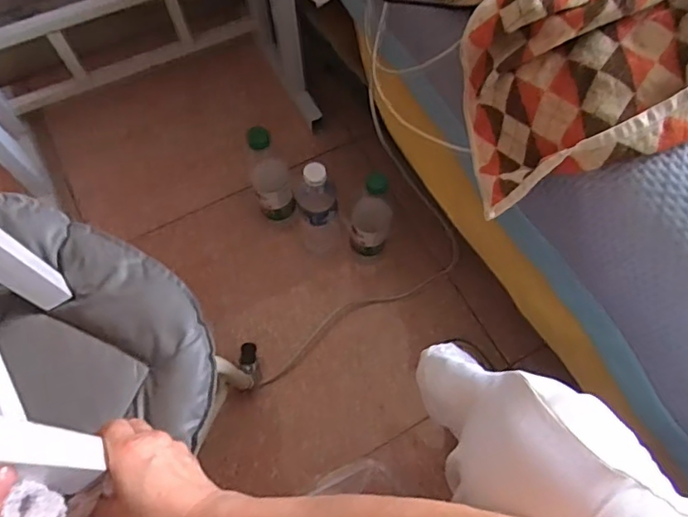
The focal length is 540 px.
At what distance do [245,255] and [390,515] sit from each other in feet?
2.230

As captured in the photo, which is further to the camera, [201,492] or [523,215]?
[523,215]

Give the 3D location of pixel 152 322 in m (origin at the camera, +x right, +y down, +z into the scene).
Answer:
(-0.202, 0.067, 0.583)

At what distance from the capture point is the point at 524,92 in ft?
1.733

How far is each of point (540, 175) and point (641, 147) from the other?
0.089 m

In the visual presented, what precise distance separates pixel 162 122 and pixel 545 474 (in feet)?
3.216

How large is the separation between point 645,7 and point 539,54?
0.104 metres

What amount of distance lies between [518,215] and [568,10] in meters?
0.227

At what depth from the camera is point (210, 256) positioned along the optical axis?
95.2 cm

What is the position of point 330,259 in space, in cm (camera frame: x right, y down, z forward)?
(-2.3, 0.0, 94.0)

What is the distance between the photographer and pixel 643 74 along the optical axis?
47.5 cm

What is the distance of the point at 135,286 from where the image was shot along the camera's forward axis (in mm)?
603

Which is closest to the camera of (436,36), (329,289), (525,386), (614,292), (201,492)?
(525,386)

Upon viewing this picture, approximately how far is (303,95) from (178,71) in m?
0.276

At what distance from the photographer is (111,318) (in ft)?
1.932

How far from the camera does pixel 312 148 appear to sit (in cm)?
103.6

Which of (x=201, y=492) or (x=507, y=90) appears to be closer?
(x=201, y=492)

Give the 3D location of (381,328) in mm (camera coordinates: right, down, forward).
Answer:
(62, 112, 874)

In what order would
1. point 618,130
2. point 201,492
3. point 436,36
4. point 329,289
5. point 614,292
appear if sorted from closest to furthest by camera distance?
point 201,492 → point 618,130 → point 614,292 → point 436,36 → point 329,289

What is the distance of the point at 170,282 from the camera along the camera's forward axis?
61.3cm

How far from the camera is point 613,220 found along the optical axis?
0.494m

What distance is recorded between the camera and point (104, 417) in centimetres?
54.1

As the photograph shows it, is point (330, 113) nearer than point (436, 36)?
No
